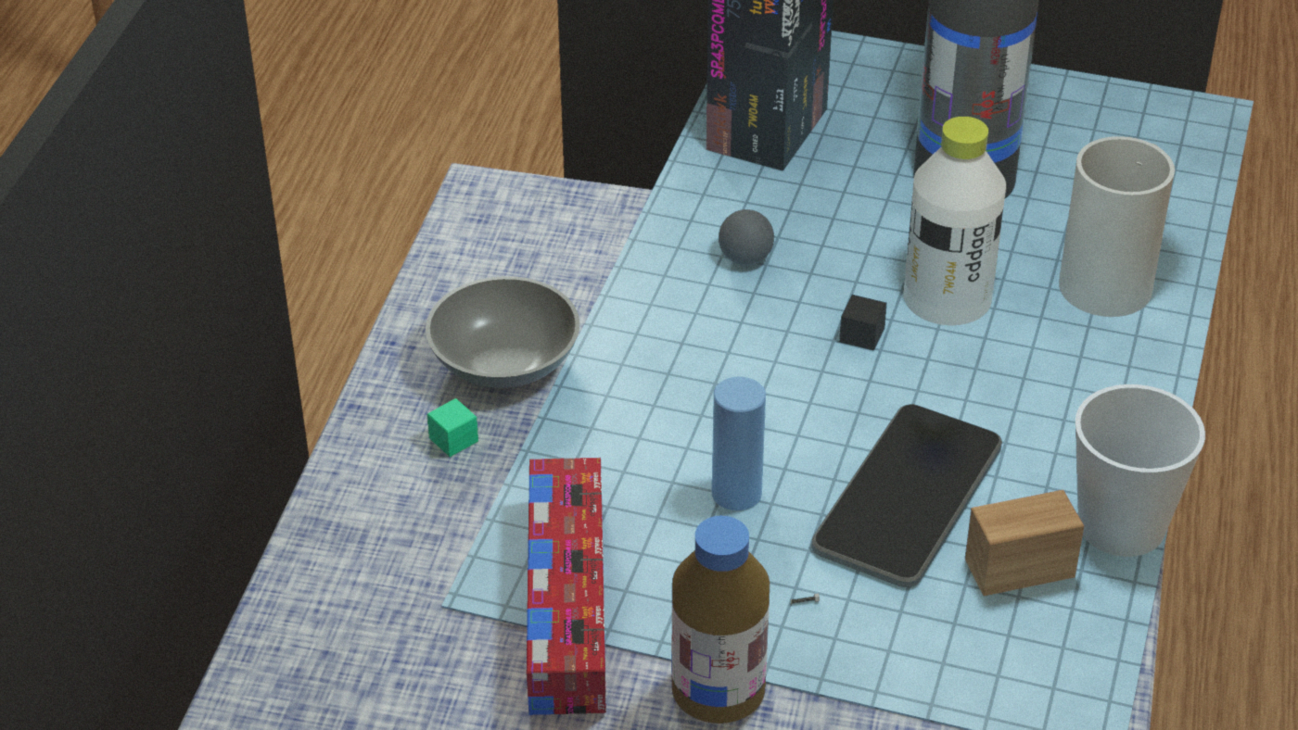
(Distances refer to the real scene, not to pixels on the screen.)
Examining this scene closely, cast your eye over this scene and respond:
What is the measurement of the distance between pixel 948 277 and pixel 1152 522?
24.6 cm

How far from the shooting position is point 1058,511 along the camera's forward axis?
1395 mm

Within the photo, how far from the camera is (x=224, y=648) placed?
1.381 metres

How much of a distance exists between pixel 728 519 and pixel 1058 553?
238 millimetres

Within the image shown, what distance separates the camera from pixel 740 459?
1431 mm

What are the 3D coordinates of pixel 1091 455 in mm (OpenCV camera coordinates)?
(265, 54, 1380)

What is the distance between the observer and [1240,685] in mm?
2520

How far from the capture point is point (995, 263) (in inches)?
62.25

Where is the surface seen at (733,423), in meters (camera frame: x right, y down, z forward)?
(0.052, 0.036, 1.411)

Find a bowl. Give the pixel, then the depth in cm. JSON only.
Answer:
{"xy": [502, 331], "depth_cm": 158.6}

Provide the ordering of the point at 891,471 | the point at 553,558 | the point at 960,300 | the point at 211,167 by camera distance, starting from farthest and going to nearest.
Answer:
the point at 211,167 > the point at 960,300 > the point at 891,471 > the point at 553,558

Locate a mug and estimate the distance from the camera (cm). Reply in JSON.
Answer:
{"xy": [1115, 225], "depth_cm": 154.8}

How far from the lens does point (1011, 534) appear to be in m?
1.380

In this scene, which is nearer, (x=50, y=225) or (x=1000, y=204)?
(x=50, y=225)

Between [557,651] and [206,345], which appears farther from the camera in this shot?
[206,345]

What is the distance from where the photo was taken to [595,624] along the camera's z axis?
52.74 inches

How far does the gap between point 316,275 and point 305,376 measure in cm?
19.9

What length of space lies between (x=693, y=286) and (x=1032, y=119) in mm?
331

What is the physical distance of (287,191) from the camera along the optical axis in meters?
3.188
